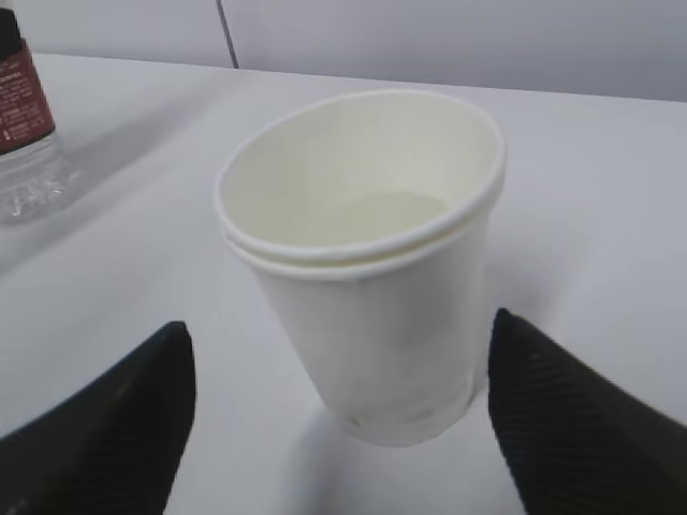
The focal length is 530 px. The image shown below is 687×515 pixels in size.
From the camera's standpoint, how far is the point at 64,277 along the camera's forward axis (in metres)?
0.28

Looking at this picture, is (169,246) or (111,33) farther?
(111,33)

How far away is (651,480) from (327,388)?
112mm

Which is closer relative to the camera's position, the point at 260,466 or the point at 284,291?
the point at 284,291

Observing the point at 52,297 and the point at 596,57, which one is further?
the point at 596,57

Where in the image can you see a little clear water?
(393, 204)

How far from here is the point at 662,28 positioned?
31.6cm

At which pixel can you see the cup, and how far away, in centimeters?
(365, 269), 12.2 centimeters

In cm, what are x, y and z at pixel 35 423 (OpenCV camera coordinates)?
(-4.6, 2.8, 7.9)

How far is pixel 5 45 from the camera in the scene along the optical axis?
26.0cm

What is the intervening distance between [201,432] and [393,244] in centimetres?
11.0

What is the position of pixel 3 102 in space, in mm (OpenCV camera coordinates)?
(-179, -71, 277)

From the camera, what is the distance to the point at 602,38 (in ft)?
1.10

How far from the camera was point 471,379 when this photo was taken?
0.581ft

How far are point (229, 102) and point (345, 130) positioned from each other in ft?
0.93

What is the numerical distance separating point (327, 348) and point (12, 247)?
0.25m

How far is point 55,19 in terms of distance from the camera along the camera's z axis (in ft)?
2.04

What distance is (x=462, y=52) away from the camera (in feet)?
1.28

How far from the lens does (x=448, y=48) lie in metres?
0.39
